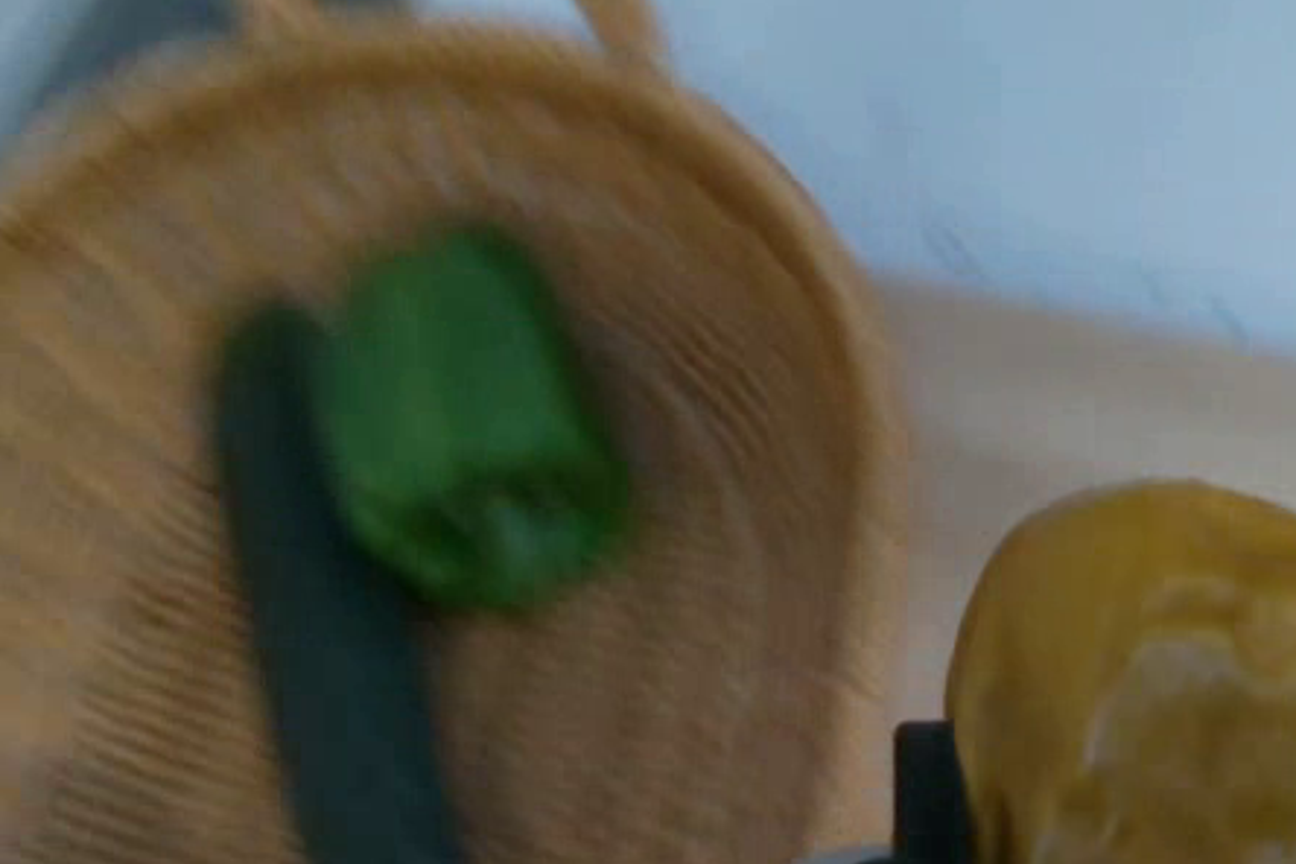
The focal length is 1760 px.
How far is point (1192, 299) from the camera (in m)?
0.495
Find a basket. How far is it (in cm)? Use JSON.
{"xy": [103, 541], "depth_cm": 47.7}
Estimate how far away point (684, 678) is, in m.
0.448
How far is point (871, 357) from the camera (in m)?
0.406
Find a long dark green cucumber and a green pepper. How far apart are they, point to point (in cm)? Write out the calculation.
Long dark green cucumber: at (348, 745), depth ≈ 40.5 cm
Green pepper: at (468, 427), depth ≈ 40.5 cm
Difference in the image plane ≈ 7.8 cm
Depth difference = 40.5 - 40.5 = 0.0 cm
Total distance = sqrt(difference in the image plane^2 + depth difference^2) = sqrt(7.8^2 + 0.0^2) = 7.8 cm
